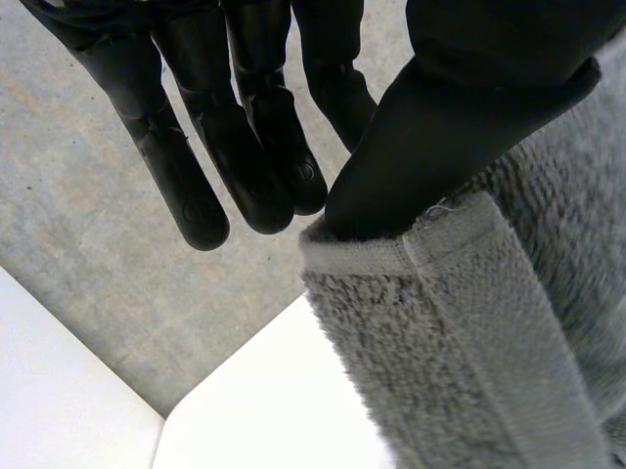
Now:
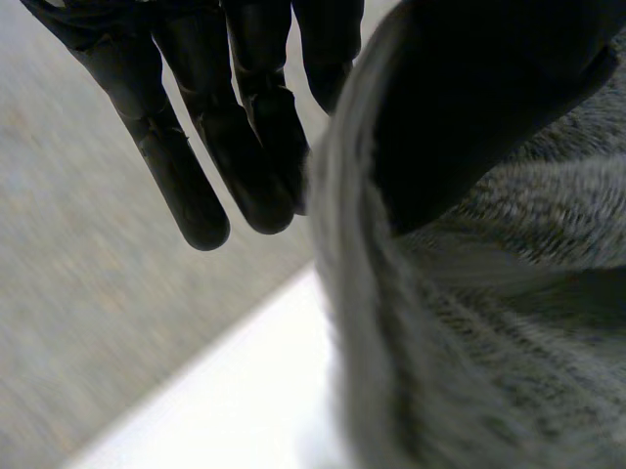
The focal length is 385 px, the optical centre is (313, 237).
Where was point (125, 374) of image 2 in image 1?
[225, 327]
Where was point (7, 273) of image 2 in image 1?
[144, 255]
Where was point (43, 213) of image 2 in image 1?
[165, 211]
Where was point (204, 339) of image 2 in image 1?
[281, 301]
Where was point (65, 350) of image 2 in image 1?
[184, 309]
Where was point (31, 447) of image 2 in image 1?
[167, 376]
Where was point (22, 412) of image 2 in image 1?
[160, 352]
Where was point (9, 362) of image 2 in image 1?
[149, 317]
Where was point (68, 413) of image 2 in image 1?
[189, 354]
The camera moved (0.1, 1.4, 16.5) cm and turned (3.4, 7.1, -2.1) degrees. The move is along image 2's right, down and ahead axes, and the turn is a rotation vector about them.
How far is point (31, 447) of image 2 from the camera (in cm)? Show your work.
Match in image 1: (167, 376)
Lens distortion: small
With the camera's turn undone = (167, 376) rotated by (-3.4, -7.1, 2.1) degrees = (99, 405)
Shift in x = 99 - 31 = 68 px
Pixels from centre = 99 - 313 = -214 px
Depth = (focal length · move right - pixels from centre · move ahead) / shift = (385 · 0.1 - (-214) · 16.5) / 68 = (38.5 - (-3531)) / 68 = 3569.5 / 68 = 52.5 cm
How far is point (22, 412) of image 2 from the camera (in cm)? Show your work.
Match in image 1: (160, 352)
Lens distortion: small
With the camera's turn undone = (160, 352) rotated by (-3.4, -7.1, 2.1) degrees = (93, 378)
Shift in x = 93 - 22 = 71 px
Pixels from centre = 93 - 313 = -220 px
Depth = (focal length · move right - pixels from centre · move ahead) / shift = (385 · 0.1 - (-220) · 16.5) / 71 = (38.5 - (-3630)) / 71 = 3668.5 / 71 = 51.7 cm
